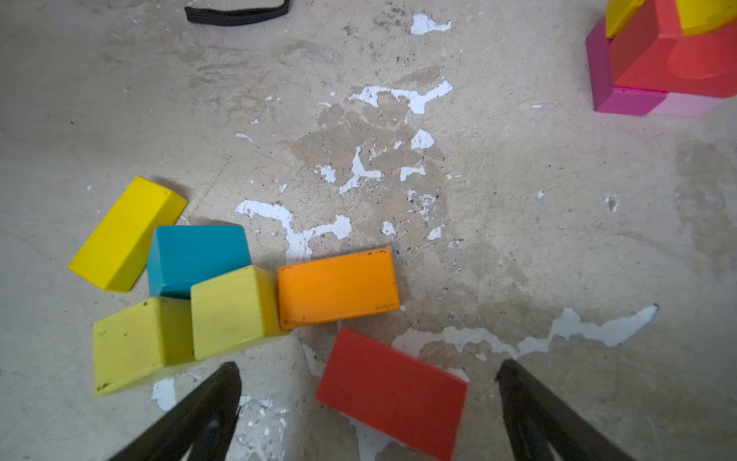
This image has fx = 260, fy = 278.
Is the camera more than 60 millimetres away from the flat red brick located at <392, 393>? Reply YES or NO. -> YES
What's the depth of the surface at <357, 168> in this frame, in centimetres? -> 16.2 centimetres
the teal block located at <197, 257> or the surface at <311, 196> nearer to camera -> the teal block located at <197, 257>
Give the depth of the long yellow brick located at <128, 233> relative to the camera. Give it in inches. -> 5.5 inches
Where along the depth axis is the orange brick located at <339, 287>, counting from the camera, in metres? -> 0.124 metres
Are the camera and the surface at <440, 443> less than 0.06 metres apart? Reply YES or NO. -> NO
